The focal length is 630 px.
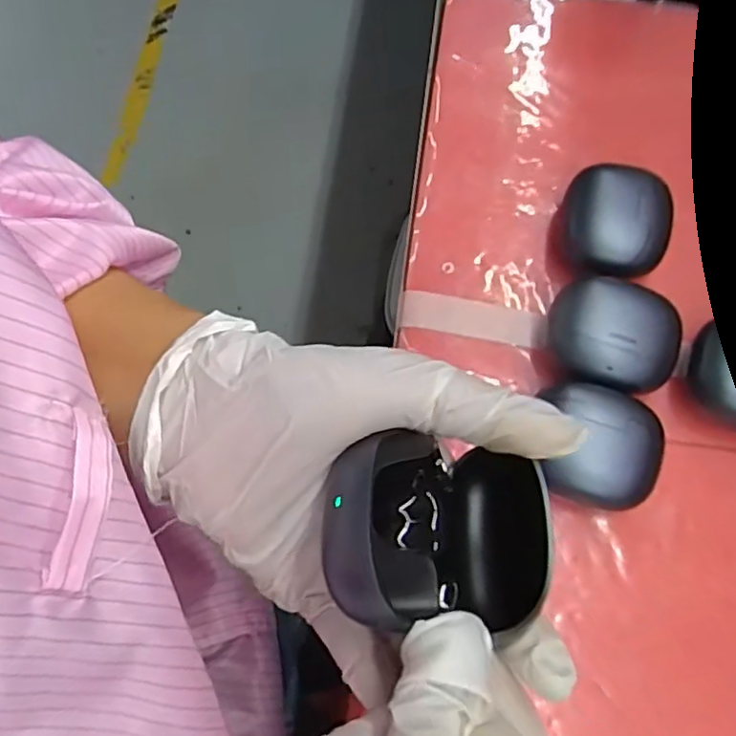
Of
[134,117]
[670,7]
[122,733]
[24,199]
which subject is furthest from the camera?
[134,117]

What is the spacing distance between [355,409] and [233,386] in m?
0.036

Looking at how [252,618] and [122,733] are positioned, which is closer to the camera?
[122,733]

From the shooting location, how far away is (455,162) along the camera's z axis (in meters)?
0.343

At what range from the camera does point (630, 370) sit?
0.271 m

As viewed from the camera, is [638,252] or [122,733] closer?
[122,733]

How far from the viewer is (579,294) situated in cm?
28.1

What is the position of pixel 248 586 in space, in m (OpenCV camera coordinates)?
(-0.056, 0.103, 0.295)

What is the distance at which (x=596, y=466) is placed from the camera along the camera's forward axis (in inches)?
10.08

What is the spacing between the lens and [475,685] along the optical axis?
0.147 m

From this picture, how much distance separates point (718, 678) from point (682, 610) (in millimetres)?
27

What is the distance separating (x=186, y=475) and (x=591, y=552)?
6.96 inches

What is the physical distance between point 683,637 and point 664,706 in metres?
0.028

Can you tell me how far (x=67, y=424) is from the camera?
159 millimetres

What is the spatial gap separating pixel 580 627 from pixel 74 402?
21.5 centimetres

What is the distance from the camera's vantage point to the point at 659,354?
0.271 meters

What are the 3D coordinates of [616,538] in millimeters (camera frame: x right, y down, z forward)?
(107, 74, 271)

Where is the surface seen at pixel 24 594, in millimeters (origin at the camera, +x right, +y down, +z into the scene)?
(-81, 53, 147)

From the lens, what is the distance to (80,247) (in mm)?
225

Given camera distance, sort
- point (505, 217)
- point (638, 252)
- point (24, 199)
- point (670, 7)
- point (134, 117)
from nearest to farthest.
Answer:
point (24, 199), point (638, 252), point (505, 217), point (670, 7), point (134, 117)

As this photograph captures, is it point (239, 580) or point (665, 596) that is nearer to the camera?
point (665, 596)

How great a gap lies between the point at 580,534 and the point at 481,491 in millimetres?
99

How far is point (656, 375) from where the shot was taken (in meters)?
0.274
